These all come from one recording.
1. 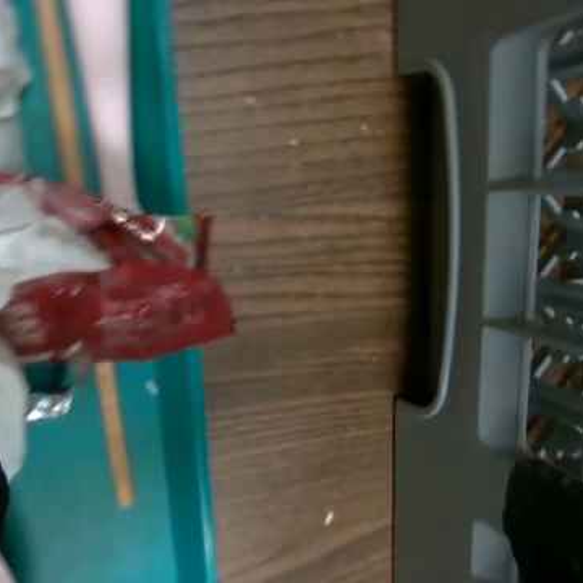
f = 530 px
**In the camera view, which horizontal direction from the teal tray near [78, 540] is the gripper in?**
right

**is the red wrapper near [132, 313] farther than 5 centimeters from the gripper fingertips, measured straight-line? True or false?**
true

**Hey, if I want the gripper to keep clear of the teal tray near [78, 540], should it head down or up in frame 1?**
up

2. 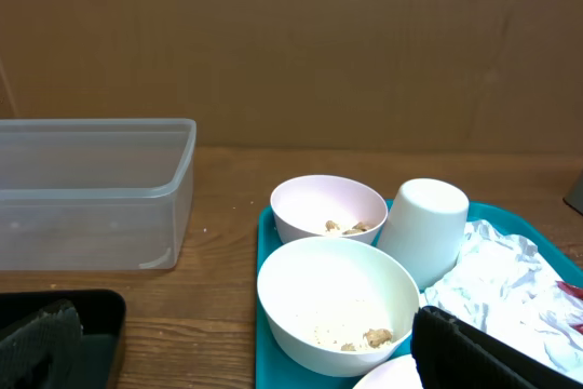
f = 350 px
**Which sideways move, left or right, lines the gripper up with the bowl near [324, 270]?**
right

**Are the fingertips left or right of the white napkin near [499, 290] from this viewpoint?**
left

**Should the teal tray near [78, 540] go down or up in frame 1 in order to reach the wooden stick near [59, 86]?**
up

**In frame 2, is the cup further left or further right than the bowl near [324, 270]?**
right

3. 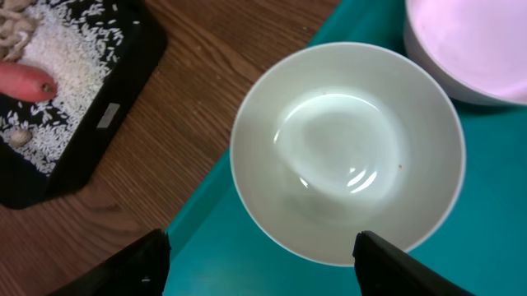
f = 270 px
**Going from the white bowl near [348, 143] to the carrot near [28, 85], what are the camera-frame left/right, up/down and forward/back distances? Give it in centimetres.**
left 25.7; up 5.1; forward 5.3

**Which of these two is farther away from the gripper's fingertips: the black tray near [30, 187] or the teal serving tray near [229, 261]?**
black tray

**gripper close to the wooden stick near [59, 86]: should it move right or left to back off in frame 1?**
right

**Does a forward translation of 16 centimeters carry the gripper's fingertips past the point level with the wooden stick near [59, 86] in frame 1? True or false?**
true

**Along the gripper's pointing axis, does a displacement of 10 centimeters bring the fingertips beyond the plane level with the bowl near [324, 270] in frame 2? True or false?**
false

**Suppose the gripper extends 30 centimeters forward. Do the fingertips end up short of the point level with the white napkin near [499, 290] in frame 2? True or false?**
false

